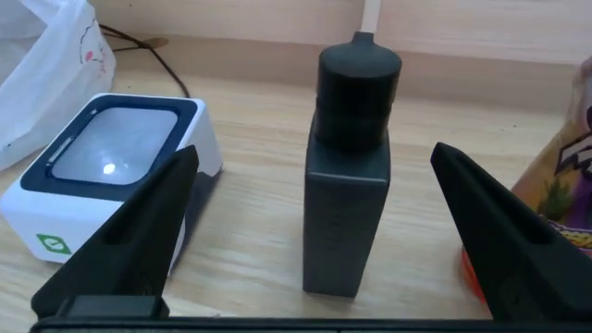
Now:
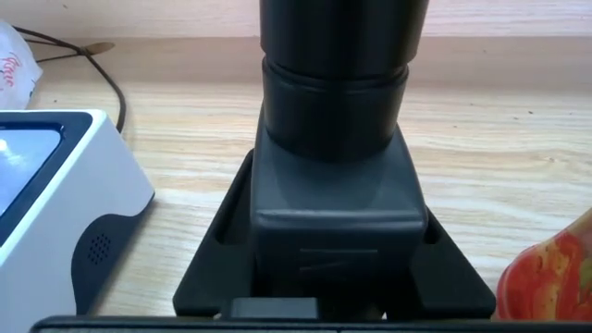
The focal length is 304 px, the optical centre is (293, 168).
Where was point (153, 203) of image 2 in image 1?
[221, 171]
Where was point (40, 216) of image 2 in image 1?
hidden
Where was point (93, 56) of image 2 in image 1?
[156, 50]
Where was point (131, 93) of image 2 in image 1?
[190, 85]
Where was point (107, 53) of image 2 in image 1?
[164, 47]
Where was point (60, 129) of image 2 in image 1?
[176, 111]
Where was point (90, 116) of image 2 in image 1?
[195, 103]
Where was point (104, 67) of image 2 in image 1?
[165, 59]
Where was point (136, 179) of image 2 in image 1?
[215, 151]
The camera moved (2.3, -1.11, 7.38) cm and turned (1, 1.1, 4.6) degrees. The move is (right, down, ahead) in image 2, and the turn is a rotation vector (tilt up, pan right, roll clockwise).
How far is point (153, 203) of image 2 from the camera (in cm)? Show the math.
Match in image 1: (221, 171)
Lens distortion: small
With the camera's turn undone = (221, 171) rotated by (-1, -1.1, -4.6) degrees = (215, 182)
Disparity in x = 215 - 153 = 62 px
Pixels from centre = 215 - 293 = -78 px
Depth = (focal length * move right - pixels from centre * move ahead) / disparity = (304 * 2.3 - (-78) * 7.38) / 62 = (699.2 - (-575.64)) / 62 = 1274.84 / 62 = 20.6 cm
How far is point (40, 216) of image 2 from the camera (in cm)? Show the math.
Match in image 1: hidden, so can't triangulate
Depth ~ 12.4 cm
